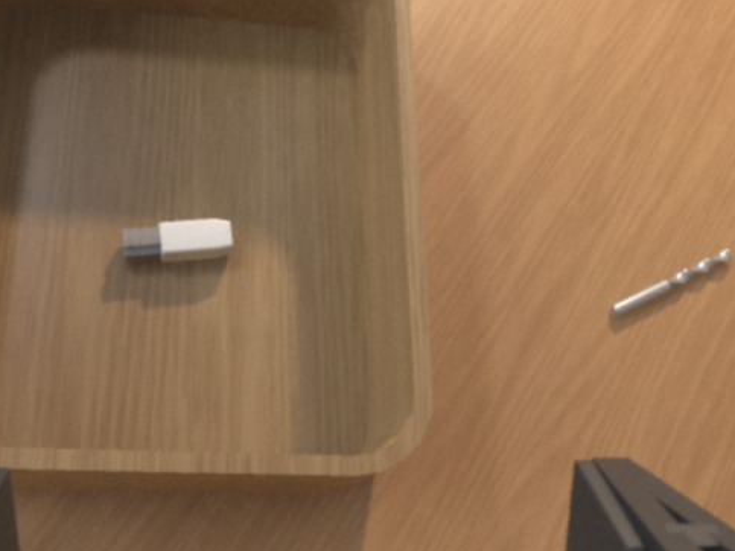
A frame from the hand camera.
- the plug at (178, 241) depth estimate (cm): 33.9
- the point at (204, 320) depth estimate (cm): 34.4
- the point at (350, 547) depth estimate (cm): 33.3
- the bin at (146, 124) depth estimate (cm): 36.5
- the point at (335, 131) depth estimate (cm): 38.7
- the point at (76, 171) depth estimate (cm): 35.1
